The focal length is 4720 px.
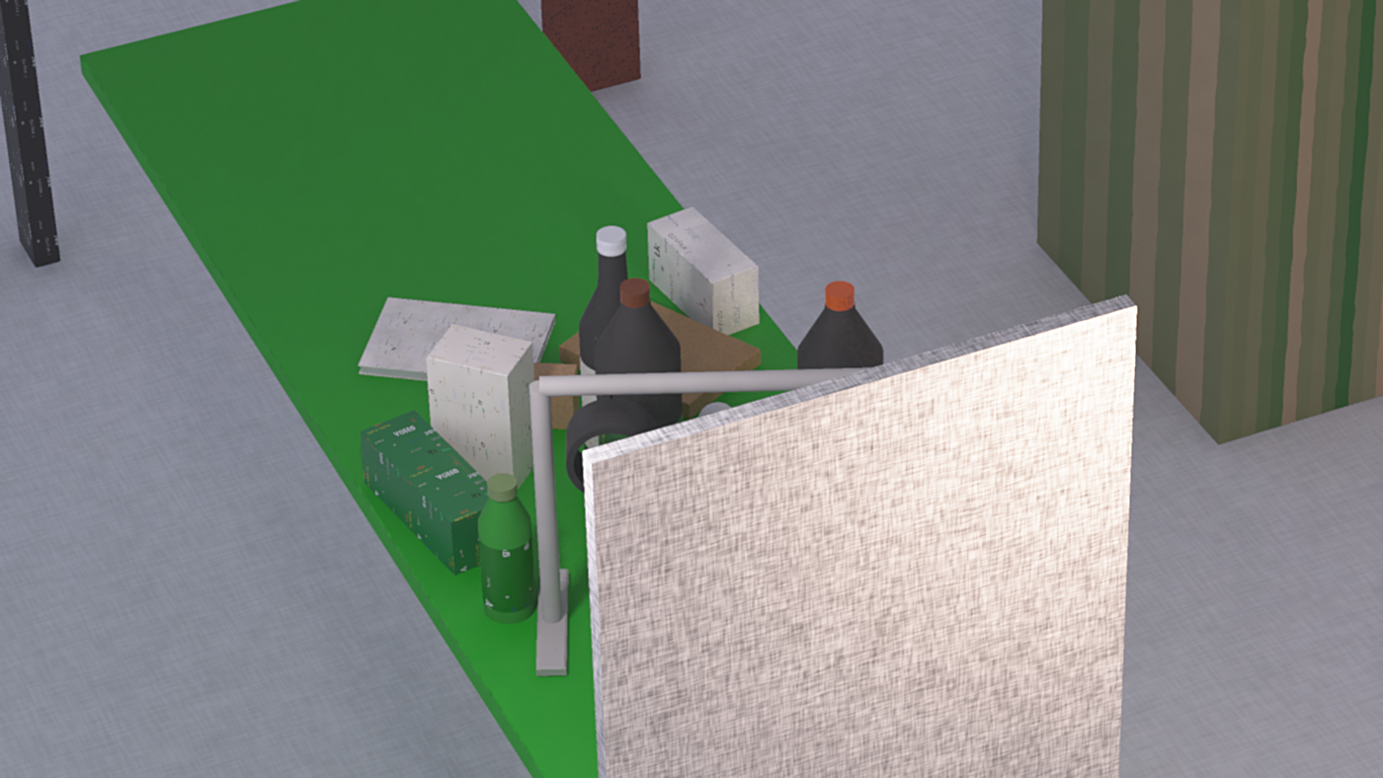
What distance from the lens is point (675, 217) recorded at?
17.257 feet

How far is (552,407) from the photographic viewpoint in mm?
5065

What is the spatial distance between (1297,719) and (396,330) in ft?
4.86

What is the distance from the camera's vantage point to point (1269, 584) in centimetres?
629.1

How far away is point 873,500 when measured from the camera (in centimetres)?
433.5

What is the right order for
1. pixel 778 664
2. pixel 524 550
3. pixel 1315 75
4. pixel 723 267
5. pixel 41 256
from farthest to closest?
pixel 41 256
pixel 1315 75
pixel 723 267
pixel 524 550
pixel 778 664

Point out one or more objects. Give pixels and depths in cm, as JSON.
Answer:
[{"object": "box", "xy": [427, 487], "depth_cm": 489.0}]

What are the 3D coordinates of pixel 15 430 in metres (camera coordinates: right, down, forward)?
(-0.952, 0.059, 6.636)

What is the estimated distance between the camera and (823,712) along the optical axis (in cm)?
446.0

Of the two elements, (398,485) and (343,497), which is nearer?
(398,485)

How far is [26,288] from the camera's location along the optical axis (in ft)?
22.69

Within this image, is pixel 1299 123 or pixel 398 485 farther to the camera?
pixel 1299 123

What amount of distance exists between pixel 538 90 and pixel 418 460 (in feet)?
2.71

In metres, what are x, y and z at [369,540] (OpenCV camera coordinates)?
(-0.438, 0.206, 6.416)

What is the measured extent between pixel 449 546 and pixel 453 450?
0.12m

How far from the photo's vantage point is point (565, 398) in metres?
5.06

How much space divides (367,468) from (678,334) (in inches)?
15.97

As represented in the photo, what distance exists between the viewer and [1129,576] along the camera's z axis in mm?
6313
